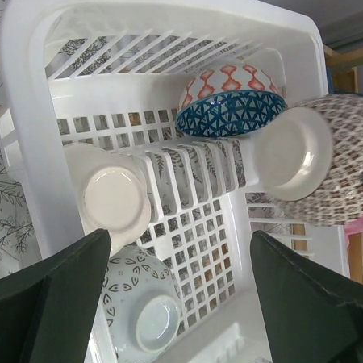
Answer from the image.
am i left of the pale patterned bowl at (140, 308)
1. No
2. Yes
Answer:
1.
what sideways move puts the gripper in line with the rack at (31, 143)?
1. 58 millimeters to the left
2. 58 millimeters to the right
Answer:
1.
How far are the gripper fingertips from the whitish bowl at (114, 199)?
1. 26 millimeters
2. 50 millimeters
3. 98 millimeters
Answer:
3.
